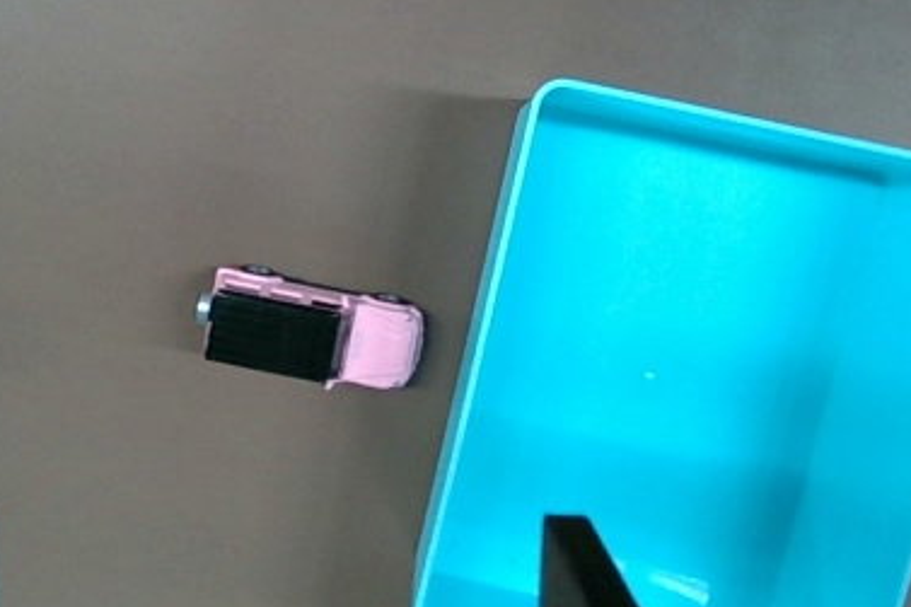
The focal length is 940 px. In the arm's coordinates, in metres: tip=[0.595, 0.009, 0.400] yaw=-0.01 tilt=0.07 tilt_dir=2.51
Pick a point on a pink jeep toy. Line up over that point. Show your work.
Pink jeep toy: pixel (269, 320)
Where the gripper would land: (349, 240)
Gap right in the image ≈ -0.043 m
Gap up in the image ≈ -0.037 m
Image right, in the arm's axes = (cos(yaw), sin(yaw)) = (cos(-0.01), sin(-0.01)) = (1.000, -0.010)
Image up, in the arm's axes = (-sin(yaw), cos(yaw)) = (0.010, 1.000)
Move = gap right × image right + gap up × image up = -0.043 × (1.000, -0.010) + (-0.037) × (0.010, 1.000) = (-0.043, -0.037) m
Target = tip + move = (0.595, 0.009) + (-0.043, -0.037) = (0.552, -0.028) m
Distance to move = √((-0.043)² + (-0.037)²) = 0.057 m
Lined up before the move (within 0.02 m)? 0.057 ≥ 0.02, so no
